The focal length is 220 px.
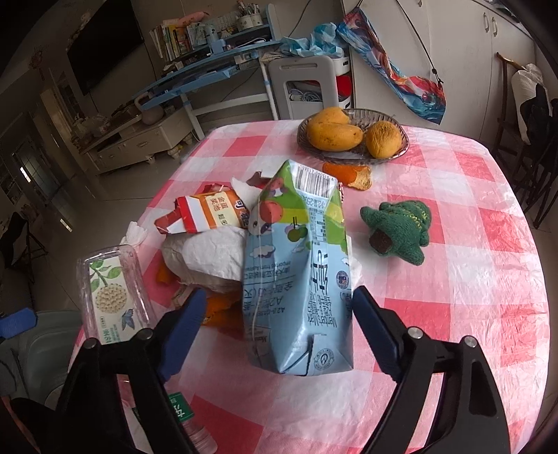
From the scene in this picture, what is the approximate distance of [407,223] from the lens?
13.7cm

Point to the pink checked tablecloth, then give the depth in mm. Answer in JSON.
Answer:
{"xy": [453, 297], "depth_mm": 117}

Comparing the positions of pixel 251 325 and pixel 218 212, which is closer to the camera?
pixel 251 325

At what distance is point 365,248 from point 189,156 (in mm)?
299

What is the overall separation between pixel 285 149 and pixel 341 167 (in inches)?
3.83

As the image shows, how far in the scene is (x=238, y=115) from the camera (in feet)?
4.408

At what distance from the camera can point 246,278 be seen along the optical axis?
0.120 metres

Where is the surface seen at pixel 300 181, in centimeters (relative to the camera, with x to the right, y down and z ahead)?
(1.3, -3.3, 13.1)

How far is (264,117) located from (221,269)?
1.432m

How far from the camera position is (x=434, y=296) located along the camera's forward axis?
0.404ft

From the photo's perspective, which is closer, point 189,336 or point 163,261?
point 189,336

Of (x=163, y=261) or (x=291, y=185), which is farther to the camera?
(x=163, y=261)

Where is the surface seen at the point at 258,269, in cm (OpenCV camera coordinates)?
(-1.1, 1.9, 11.6)

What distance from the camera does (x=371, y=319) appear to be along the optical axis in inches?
3.30

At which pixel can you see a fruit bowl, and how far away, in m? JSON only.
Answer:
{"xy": [303, 140], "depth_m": 0.253}

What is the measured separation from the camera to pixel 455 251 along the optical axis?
0.451 ft

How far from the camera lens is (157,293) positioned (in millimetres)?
174

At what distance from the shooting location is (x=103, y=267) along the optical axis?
11.0 centimetres

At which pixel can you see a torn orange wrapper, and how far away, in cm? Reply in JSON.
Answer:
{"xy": [206, 217], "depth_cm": 14.5}

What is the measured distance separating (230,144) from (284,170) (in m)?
0.225

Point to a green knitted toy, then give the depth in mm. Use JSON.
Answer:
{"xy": [401, 231], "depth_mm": 136}
